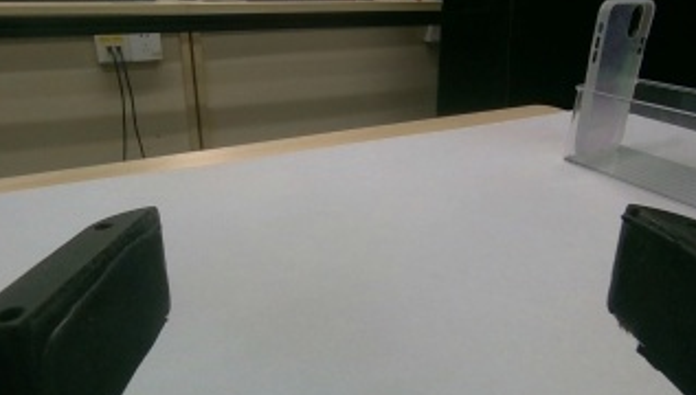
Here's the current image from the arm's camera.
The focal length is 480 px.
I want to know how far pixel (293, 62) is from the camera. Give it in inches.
64.1 in.

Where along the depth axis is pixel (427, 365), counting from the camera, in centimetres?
22.6 cm.

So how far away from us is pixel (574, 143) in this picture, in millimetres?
465 mm.

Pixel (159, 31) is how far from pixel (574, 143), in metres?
1.202 m.

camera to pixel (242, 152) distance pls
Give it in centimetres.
52.9 cm.

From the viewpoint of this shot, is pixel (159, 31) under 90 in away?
Yes.

